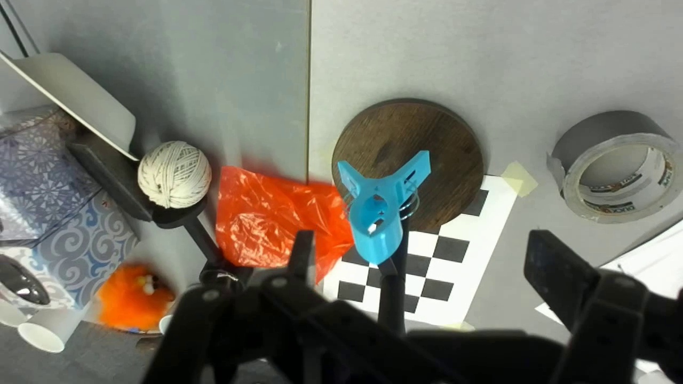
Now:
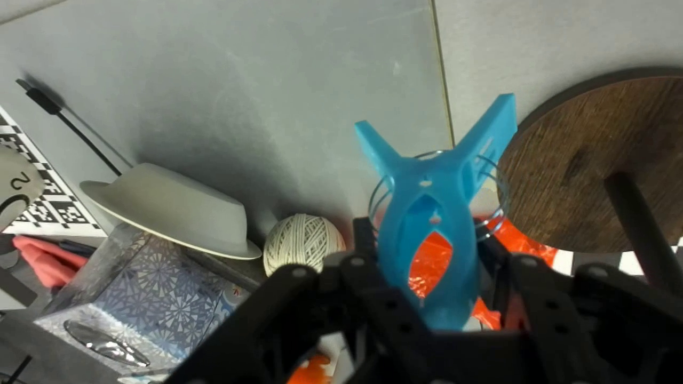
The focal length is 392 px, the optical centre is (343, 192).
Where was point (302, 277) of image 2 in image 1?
on the gripper
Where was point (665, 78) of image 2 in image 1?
[434, 108]
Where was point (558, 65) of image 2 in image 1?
[379, 80]
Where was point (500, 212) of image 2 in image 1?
[331, 176]
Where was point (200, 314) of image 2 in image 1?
[65, 203]
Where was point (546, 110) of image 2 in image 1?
[368, 109]
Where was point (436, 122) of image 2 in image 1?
[299, 96]
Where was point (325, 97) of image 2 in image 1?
[224, 51]
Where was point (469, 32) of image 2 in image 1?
[329, 39]
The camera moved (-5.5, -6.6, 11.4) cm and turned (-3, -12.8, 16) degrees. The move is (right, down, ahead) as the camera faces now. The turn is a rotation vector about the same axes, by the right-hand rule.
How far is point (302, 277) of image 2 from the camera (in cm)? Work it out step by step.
Match in image 1: it moves with the camera, so can't triangulate
Estimated depth: about 11.6 cm
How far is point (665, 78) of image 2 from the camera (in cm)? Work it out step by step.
Match in image 1: (434, 108)
Lens distortion: small
Without the rotation = (434, 108) rotated by (3, 12.8, -16) degrees = (501, 42)
Disparity in x = 501 - 665 = -164 px
Pixels from centre = 501 - 343 = 158 px
Depth = (focal length * move right - pixels from centre * move ahead) / disparity = (392 * (-5.5) - 158 * 11.4) / (-164) = (-2156 - 1801.2) / (-164) = -3957.2 / (-164) = 24.1 cm
